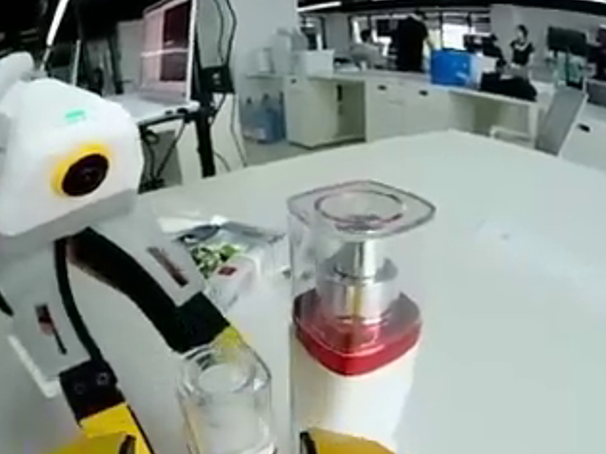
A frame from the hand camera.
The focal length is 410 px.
please estimate depth for the spot at (556, 185)
Tell me briefly.
The spot at (556, 185) sits about 68 centimetres away.
ok so the tall bottle at (358, 314) and the spot at (249, 245), which one is further away from the camera in this shot
Tell me briefly.
That would be the spot at (249, 245).
Find the distance between the spot at (266, 231) and the camera. Tell me briefly.
That's 51 centimetres.
From where the camera stands, is the small bottle at (233, 439) or the spot at (458, 287) closer? Tell me briefly.
The small bottle at (233, 439), by the look of it.
Taking depth into account, what's the distance between the spot at (249, 245) and the spot at (383, 414)? Tell me briefly.
They're about 35 centimetres apart.
The spot at (485, 72) further away than the spot at (478, 24)?
no
